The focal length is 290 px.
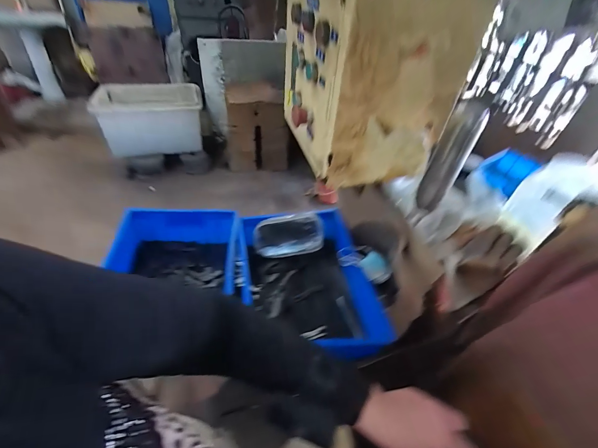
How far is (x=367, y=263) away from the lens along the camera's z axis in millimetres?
709

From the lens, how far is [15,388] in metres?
0.141

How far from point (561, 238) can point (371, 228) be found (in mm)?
356

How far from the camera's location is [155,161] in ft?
6.849

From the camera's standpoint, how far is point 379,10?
327mm

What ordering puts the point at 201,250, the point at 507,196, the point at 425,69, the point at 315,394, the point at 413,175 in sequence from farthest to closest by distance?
the point at 201,250 → the point at 507,196 → the point at 413,175 → the point at 425,69 → the point at 315,394

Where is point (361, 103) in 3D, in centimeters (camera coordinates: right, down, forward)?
(8.6, -16.6, 40.1)

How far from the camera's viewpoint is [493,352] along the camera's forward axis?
1.404ft

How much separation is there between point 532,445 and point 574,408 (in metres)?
0.081

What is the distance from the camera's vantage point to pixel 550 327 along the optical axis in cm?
37.8

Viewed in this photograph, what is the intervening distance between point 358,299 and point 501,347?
0.353 meters

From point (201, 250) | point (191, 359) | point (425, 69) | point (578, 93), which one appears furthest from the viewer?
point (578, 93)

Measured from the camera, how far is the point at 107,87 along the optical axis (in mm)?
1971

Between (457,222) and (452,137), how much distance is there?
0.166m

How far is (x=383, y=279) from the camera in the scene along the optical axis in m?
0.687

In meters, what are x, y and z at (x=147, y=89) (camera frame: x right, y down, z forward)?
(-1.014, -0.903, 1.953)

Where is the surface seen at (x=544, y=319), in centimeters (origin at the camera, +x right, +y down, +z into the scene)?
(32.3, 12.6, 38.4)

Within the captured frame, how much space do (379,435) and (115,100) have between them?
2.420 metres

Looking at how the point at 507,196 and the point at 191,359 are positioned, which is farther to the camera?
the point at 507,196

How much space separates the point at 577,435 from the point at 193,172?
2.239 metres

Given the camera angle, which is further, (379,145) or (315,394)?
(379,145)

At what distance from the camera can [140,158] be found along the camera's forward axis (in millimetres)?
2070
